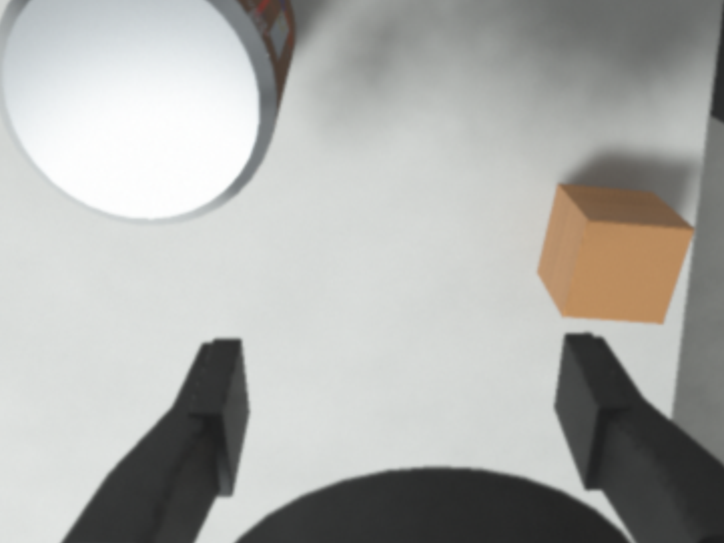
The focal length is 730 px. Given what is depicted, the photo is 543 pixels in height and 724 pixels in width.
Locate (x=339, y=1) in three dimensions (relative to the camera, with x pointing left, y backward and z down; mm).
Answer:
(8, -279, -102)

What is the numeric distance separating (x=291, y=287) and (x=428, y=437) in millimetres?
109

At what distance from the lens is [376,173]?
310 mm

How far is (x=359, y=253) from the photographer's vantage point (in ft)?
1.068

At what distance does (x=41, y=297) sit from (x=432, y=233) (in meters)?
0.176

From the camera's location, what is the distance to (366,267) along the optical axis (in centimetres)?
32.9

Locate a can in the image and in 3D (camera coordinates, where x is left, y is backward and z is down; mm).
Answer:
[147, 73], at (49, -169, -45)

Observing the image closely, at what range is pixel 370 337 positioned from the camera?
0.345 meters

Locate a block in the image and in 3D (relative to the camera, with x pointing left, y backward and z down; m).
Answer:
(612, 253), at (-0.097, -0.283, -0.007)

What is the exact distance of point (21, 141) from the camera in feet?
0.575

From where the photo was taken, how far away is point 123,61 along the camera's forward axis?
16.8 centimetres

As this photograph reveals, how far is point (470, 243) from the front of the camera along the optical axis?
0.325 meters

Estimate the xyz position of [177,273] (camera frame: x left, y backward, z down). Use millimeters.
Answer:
(82, -326, 1)

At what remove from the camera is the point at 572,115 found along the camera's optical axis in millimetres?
302
